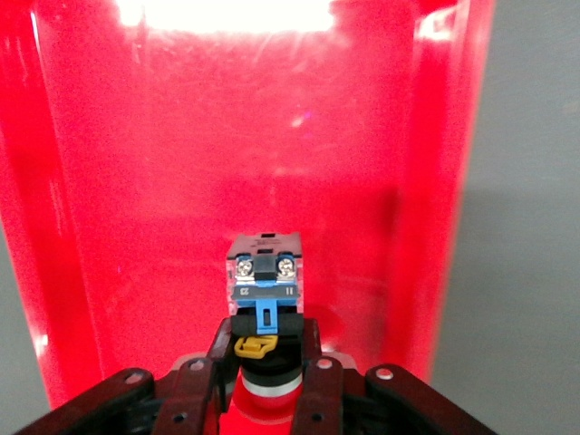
Query: Between the point at [55, 401] and the red-capped button @ [264, 273], which is further from where the shot was taken?
Result: the point at [55, 401]
Query: Depth of the point at [73, 365] from the viewer? (in centimetres)
Result: 25.5cm
Query: What's the depth to the point at [391, 91]? (in centimetres)
Result: 19.7cm
